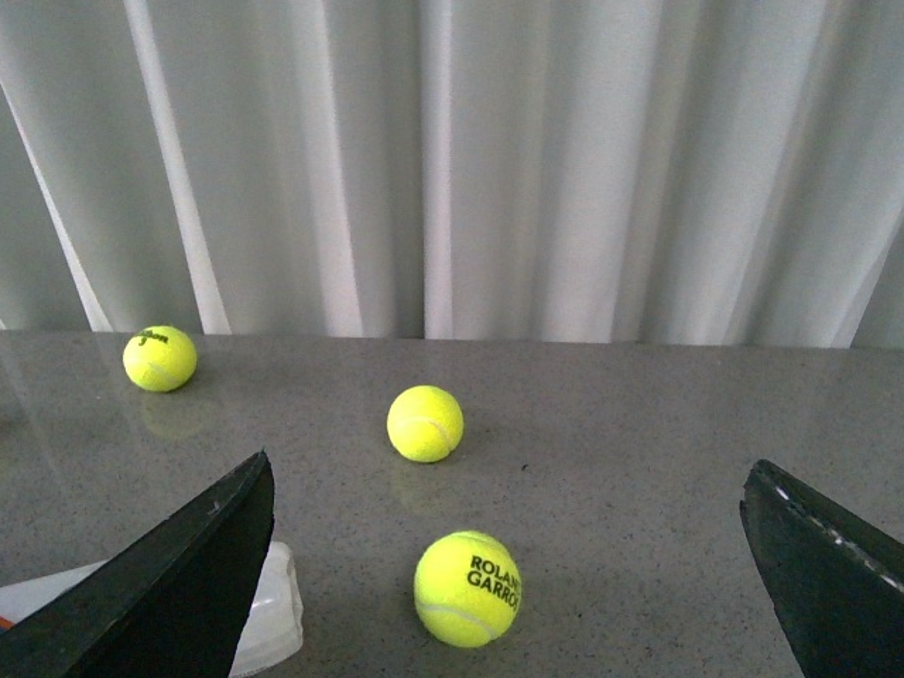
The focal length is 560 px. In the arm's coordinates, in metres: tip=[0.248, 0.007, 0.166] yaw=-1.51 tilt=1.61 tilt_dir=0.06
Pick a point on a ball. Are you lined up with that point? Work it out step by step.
Ball: pixel (466, 575)
Where the gripper would land, going straight down: below the image
Error right in the image ≈ -0.006 m
Error up in the image ≈ 0.155 m
Image right, in the arm's axes = (cos(yaw), sin(yaw)) = (cos(-1.51), sin(-1.51)) = (0.061, -0.998)
Image up, in the arm's axes = (-sin(yaw), cos(yaw)) = (0.998, 0.061)
Move = error right × image right + error up × image up = -0.006 × (0.061, -0.998) + 0.155 × (0.998, 0.061) = (0.154, 0.015) m
Target = tip + move = (0.248, 0.007) + (0.154, 0.015) = (0.402, 0.022) m
Length of the move = √(0.154² + 0.015²) = 0.155 m
Lined up (within 0.02 m)? 0.155 ≥ 0.02, so no
